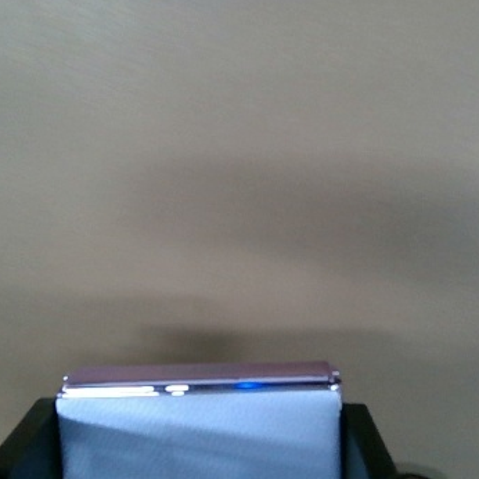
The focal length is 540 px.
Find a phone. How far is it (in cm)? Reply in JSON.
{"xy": [194, 460], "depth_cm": 13.8}
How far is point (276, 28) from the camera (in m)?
0.18
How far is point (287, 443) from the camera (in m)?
0.14
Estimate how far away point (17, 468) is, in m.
0.12
